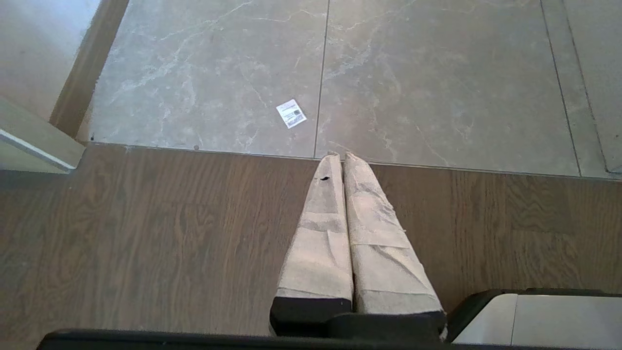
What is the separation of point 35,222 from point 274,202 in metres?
0.543

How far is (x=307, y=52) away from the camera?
33.79 inches

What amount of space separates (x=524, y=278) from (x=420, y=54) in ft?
1.959

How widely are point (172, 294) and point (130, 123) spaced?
43.7 centimetres

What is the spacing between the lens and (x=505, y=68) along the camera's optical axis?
82.1cm

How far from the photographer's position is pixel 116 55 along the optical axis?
866 millimetres

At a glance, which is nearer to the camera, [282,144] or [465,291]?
[465,291]

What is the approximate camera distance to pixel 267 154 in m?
0.750

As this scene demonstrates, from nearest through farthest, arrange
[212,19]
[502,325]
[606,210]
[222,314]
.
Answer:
[502,325], [222,314], [606,210], [212,19]

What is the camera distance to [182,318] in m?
0.627

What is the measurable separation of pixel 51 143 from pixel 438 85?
35.80 inches

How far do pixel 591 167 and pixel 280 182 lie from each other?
28.17 inches

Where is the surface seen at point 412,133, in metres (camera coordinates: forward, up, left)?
(0.762, 0.116, -0.248)

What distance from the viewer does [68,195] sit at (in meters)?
0.726

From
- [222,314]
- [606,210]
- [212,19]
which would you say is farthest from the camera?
[212,19]

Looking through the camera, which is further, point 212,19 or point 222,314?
point 212,19

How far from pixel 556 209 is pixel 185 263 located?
81.1 cm

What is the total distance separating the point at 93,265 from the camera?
0.672 m

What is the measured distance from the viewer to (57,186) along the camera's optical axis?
734 millimetres

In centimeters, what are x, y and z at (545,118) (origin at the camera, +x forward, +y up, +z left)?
(76.5, 15.5, -57.8)

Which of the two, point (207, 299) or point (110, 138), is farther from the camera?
point (110, 138)

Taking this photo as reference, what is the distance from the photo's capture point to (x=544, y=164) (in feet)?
2.374

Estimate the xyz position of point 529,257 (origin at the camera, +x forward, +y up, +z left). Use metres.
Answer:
(0.654, -0.159, -0.458)
